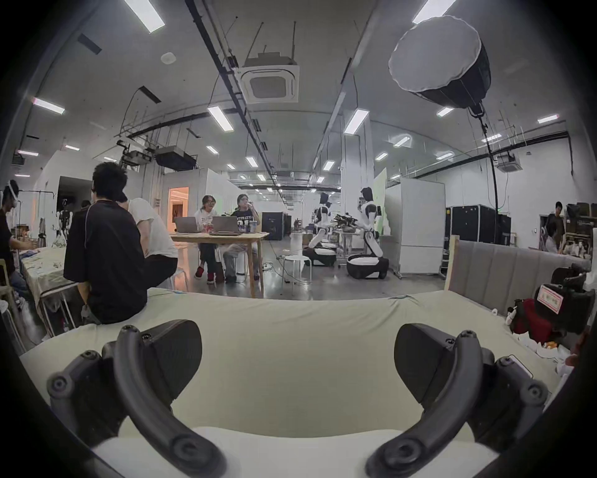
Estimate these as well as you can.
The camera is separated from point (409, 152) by 589 cm.
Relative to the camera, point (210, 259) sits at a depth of 227 cm.
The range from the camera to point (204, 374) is 34 cm.
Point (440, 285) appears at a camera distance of 217 cm.
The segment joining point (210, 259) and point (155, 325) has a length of 190 cm.
